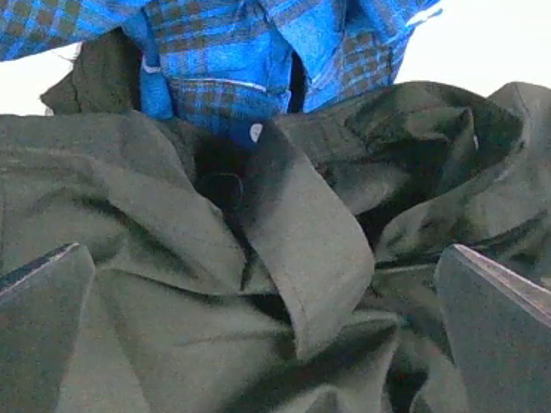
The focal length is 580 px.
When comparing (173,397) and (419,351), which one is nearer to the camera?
(173,397)

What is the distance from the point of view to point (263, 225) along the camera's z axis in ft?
0.824

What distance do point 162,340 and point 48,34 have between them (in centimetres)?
15.1

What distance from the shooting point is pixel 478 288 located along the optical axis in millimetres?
125

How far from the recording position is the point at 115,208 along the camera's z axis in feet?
0.820

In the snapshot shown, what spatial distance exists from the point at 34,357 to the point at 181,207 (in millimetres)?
139

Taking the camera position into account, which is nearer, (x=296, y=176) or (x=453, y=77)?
(x=296, y=176)

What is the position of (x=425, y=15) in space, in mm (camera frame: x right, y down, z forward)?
(75, -96, 285)

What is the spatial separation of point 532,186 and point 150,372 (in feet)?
0.994

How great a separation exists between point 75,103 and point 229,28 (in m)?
0.107

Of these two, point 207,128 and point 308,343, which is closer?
point 308,343

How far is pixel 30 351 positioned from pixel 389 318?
214 millimetres

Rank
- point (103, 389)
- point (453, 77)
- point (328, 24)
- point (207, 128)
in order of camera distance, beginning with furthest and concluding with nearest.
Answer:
point (453, 77) → point (207, 128) → point (328, 24) → point (103, 389)

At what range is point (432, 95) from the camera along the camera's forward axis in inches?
13.55

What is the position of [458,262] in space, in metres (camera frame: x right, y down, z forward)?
(0.044, 0.013, 0.138)

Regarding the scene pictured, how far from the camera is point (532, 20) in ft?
1.605

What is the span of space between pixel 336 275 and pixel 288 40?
4.53 inches

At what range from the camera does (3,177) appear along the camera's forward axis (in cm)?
23.7

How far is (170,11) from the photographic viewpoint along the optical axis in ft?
0.956

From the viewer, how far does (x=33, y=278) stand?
0.118 metres

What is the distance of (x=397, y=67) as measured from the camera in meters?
0.369

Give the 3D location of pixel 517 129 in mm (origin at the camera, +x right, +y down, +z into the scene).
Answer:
(130, -41, 308)

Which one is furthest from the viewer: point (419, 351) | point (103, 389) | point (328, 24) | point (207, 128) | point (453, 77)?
point (453, 77)
